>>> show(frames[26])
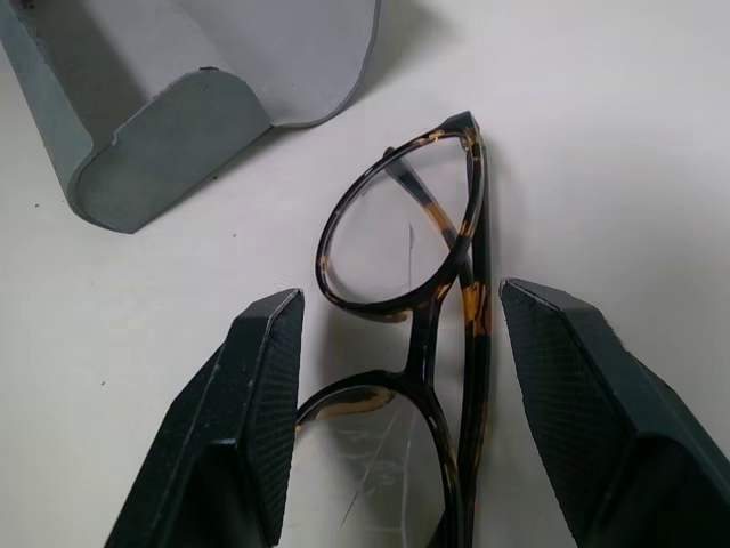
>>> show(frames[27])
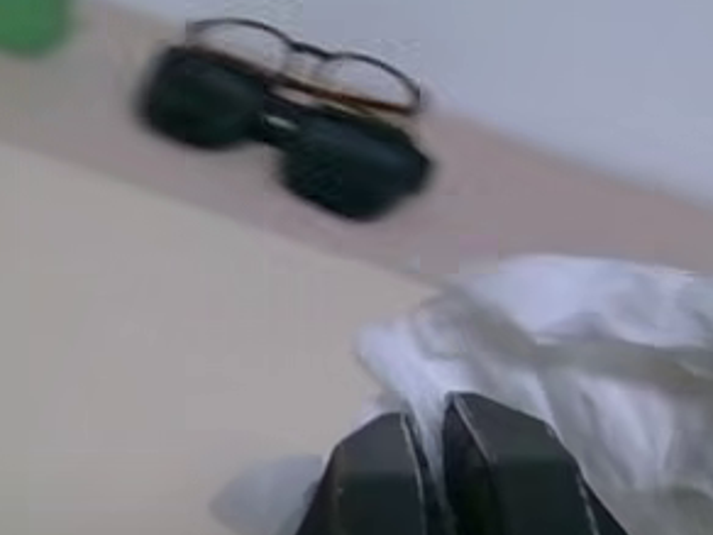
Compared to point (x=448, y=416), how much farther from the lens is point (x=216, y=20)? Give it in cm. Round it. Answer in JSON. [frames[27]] {"value_cm": 50}
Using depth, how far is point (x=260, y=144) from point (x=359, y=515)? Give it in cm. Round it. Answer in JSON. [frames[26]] {"value_cm": 12}
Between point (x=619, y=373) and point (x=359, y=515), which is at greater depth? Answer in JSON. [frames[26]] {"value": "point (x=359, y=515)"}
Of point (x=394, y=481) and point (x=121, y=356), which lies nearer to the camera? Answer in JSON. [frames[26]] {"value": "point (x=394, y=481)"}
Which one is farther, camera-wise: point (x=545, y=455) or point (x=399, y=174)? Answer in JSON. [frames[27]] {"value": "point (x=399, y=174)"}
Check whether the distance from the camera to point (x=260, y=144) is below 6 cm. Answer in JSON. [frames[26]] {"value": false}
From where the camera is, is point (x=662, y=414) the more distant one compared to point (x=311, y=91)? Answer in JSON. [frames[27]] {"value": false}
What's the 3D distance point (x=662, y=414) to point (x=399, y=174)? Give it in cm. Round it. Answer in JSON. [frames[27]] {"value_cm": 36}
